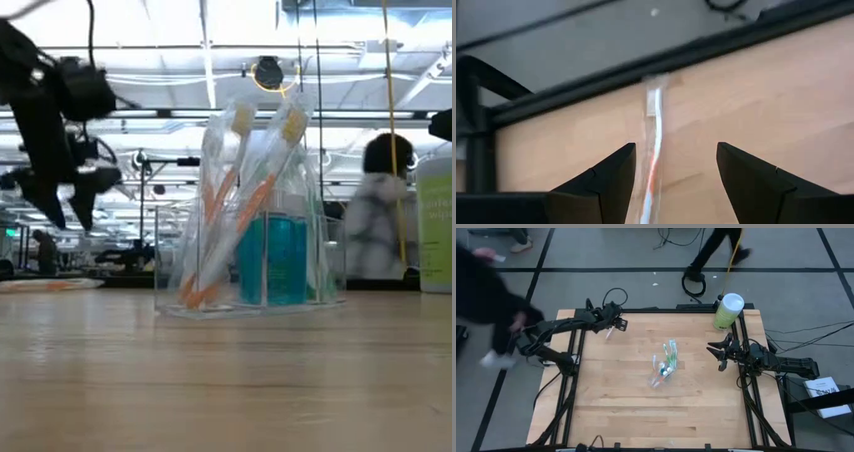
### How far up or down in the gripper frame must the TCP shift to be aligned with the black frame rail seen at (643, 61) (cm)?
3.2cm up

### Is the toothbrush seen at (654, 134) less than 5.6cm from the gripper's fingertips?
no

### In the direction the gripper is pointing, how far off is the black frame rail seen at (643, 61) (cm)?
15.6cm

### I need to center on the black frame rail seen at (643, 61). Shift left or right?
left

